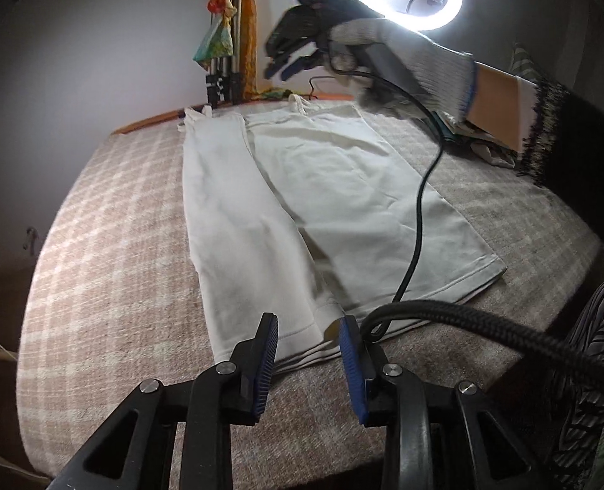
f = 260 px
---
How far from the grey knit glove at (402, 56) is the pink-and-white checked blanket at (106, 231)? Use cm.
Roughly 32.6 cm
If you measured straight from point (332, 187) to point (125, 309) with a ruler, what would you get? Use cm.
Roughly 22.6 cm
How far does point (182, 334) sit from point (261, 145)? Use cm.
Roughly 25.4 cm
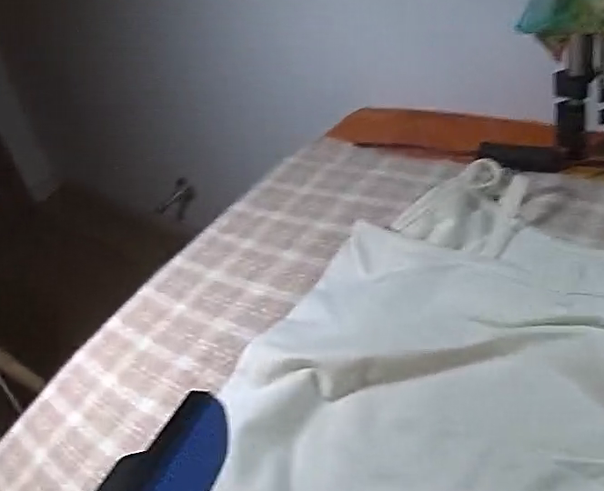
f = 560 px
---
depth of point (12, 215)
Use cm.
Roughly 132.5 cm
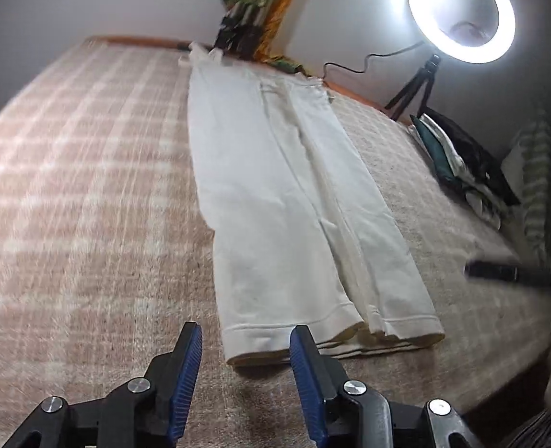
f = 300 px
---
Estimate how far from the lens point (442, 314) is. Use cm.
Roughly 23.9 cm
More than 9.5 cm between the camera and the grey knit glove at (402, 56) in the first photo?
Yes
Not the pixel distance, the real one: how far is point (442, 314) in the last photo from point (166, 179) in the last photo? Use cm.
Roughly 27.1 cm
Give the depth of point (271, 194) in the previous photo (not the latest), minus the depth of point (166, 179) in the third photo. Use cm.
28.3 cm
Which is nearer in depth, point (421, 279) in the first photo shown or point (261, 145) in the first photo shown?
Point (421, 279) in the first photo shown
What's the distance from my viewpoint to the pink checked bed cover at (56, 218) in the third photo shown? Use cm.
Roughly 15.2 cm
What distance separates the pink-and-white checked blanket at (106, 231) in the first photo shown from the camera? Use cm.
Roughly 21.6 cm
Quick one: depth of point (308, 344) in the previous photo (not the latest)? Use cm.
Roughly 31.5 cm
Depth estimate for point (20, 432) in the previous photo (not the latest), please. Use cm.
Roughly 35.8 cm
